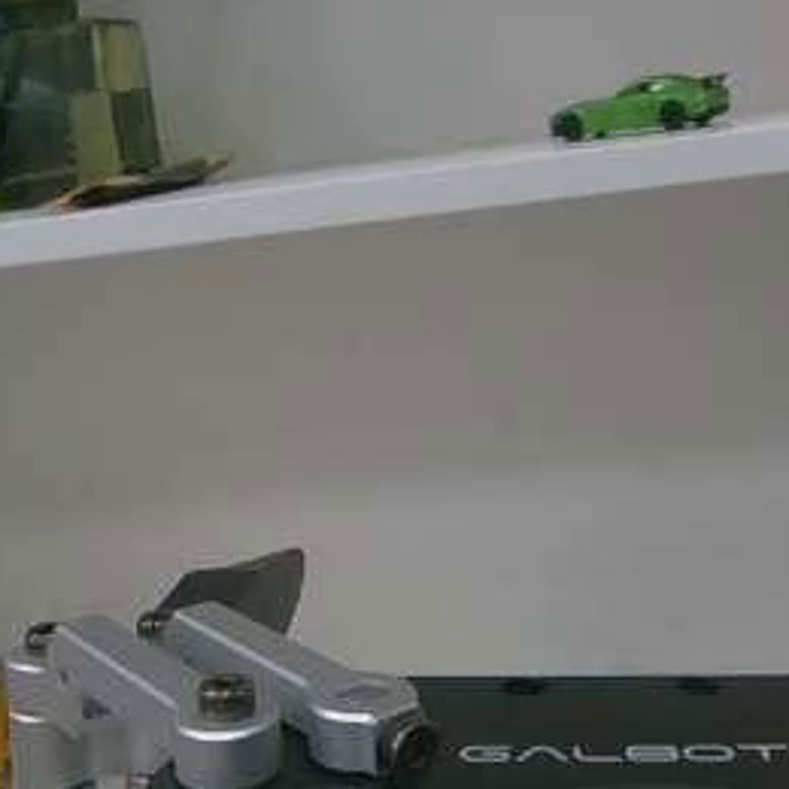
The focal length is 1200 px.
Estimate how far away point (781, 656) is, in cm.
74.1
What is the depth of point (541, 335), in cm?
72.1
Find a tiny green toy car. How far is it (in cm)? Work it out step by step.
Position in the image: (663, 101)
Edge pixels: (555, 117), (729, 94)
Apparent span = √((729 − 555)² + (117 − 94)²) = 176 px
True span ≈ 7.9 cm
Depth = focal length × true span ÷ apparent span = 1200 × 7.9 ÷ 176 = 53.9 cm
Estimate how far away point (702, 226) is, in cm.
70.0
